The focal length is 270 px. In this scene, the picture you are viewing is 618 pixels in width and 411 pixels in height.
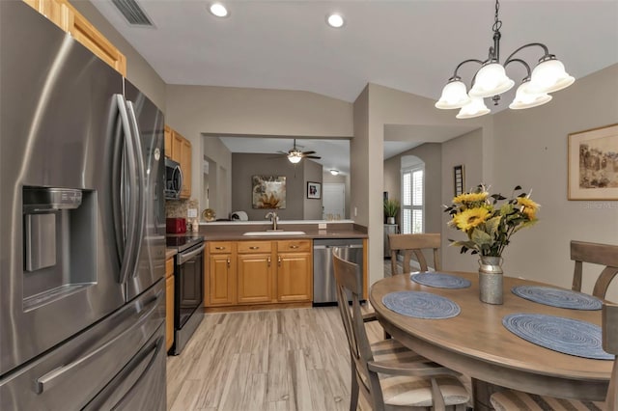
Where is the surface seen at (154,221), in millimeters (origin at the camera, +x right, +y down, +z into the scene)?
(-758, 78, 1311)

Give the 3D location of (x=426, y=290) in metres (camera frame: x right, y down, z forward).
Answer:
(0.70, 0.51, 1.60)

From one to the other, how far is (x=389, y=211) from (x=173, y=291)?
5.16 m

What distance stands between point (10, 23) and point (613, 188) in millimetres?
3515

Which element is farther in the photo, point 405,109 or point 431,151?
point 431,151

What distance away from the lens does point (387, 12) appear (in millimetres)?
2189

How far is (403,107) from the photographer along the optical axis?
3.38 meters

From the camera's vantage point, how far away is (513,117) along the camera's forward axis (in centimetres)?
311

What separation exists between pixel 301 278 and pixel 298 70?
99.5 inches

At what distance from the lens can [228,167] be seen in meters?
7.23

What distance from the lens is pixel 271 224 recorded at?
12.7ft

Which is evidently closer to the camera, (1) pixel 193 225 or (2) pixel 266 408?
(2) pixel 266 408

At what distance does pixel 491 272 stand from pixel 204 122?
3605 mm

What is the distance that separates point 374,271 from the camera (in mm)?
3367

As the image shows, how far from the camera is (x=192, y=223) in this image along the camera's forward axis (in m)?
3.63

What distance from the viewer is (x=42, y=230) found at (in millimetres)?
750

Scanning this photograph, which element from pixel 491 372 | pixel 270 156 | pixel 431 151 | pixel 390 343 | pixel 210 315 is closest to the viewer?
pixel 491 372

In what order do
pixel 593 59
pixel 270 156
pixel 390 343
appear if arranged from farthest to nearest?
pixel 270 156 > pixel 593 59 > pixel 390 343

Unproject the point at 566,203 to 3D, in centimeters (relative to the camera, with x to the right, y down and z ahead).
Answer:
(244, -2, 254)

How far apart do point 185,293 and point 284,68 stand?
8.82 feet

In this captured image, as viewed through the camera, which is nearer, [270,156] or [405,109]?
[405,109]

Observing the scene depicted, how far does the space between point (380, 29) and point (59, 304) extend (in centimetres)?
282

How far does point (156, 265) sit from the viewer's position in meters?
1.35
